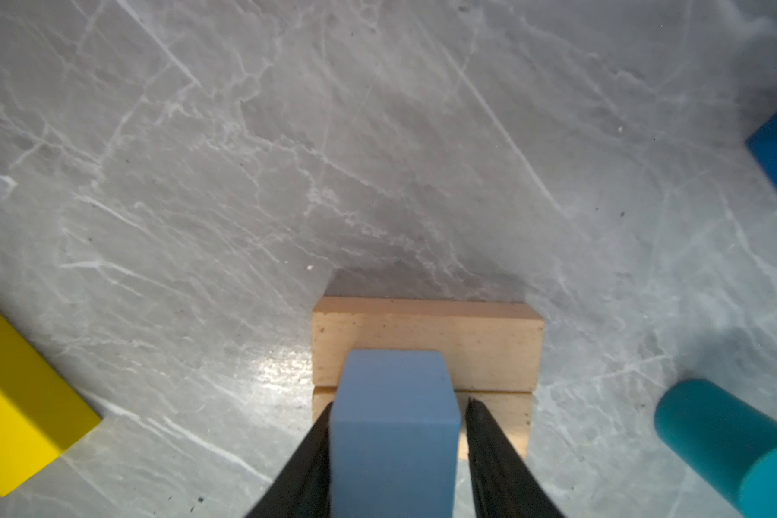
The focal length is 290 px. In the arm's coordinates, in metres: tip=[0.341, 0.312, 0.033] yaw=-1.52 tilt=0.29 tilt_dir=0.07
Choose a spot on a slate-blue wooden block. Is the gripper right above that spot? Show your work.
Slate-blue wooden block: at (394, 431)
Spot straight below the gripper: (401, 417)
Error right in the image: about -0.001 m
Error up in the image: about 0.018 m (measured in the arm's xy plane; from this camera angle, the point appears below the landing spot)
Image right, in the arm's axes = (cos(yaw), sin(yaw)) = (cos(-1.52), sin(-1.52)) = (0.051, -0.999)
Image up, in the arm's axes = (-sin(yaw), cos(yaw)) = (0.999, 0.051)
Move = error right * image right + error up * image up = -0.001 * (0.051, -0.999) + 0.018 * (0.999, 0.051) = (0.018, 0.002) m
New position = tip + move = (0.341, 0.312) + (0.018, 0.002) = (0.359, 0.314) m
Length of the move = sqrt(0.018^2 + 0.002^2) = 0.018 m
Lined up (within 0.02 m)? 0.018 < 0.02, so yes
